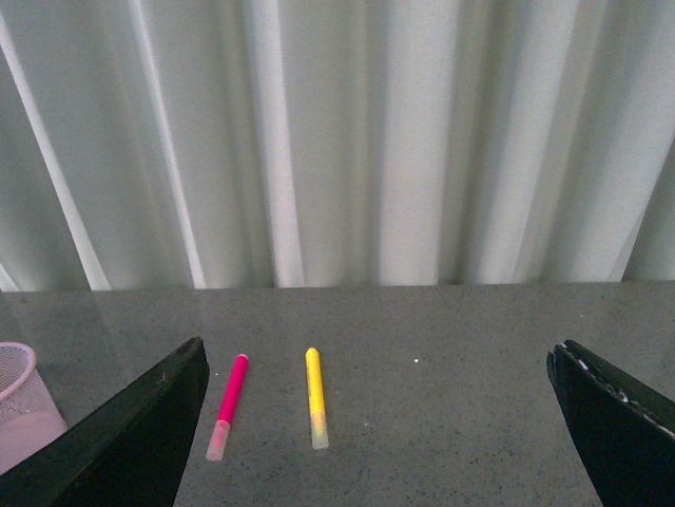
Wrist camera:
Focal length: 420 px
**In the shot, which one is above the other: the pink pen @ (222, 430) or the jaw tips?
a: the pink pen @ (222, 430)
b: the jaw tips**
b

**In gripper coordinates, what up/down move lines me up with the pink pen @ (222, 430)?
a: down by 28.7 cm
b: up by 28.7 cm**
a

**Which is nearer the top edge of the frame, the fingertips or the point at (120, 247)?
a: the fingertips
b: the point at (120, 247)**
b

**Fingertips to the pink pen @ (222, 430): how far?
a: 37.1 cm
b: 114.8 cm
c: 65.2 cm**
a

